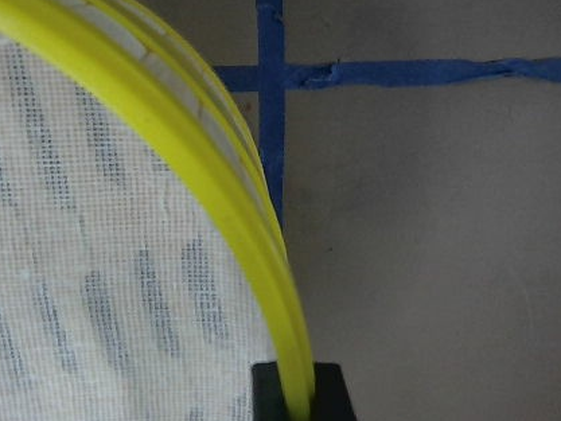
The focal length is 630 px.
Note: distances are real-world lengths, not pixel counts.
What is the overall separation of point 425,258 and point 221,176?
0.164 metres

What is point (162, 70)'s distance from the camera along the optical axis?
0.415ft

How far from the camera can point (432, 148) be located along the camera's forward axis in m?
0.248

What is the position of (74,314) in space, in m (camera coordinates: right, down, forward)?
(-0.065, 0.033, 0.197)

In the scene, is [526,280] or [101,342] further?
[526,280]

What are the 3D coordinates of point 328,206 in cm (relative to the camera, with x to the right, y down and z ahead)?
(1.9, -0.2, 25.2)

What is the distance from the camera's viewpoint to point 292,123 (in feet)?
0.784

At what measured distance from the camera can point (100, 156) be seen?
17.2 centimetres

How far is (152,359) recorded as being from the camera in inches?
7.89

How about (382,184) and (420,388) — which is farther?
(420,388)

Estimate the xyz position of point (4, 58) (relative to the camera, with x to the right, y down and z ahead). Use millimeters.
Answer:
(-73, -40, 161)

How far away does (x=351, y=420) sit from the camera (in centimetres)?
13.1

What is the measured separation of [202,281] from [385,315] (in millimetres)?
114

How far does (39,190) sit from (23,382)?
68 millimetres

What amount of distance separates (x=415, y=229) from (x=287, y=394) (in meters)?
0.137

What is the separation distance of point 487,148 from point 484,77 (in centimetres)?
2.8

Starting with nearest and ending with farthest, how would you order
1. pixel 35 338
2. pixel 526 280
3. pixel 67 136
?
pixel 67 136, pixel 35 338, pixel 526 280

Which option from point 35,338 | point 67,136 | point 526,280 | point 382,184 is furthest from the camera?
point 526,280

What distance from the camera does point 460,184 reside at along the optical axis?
25.5 centimetres

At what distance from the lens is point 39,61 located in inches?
6.30

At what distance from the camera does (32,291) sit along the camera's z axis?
0.194m

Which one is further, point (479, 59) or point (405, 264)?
point (405, 264)

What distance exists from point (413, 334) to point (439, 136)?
88 millimetres
